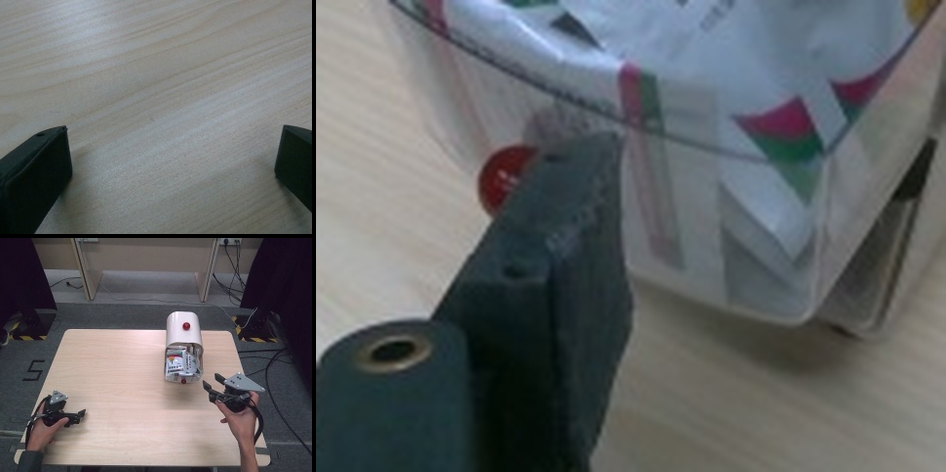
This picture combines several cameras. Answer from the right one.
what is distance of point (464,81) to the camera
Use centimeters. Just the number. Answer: 17.9
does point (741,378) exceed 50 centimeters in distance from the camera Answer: nope
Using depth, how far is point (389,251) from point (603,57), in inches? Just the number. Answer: 7.9
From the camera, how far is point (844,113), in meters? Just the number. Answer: 0.168
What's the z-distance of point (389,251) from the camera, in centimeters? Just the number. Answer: 33.0
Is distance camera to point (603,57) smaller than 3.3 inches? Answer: nope
